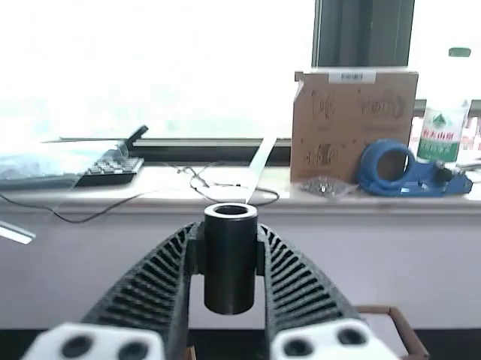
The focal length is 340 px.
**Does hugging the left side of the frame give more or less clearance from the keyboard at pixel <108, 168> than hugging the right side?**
less

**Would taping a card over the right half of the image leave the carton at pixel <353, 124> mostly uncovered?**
no

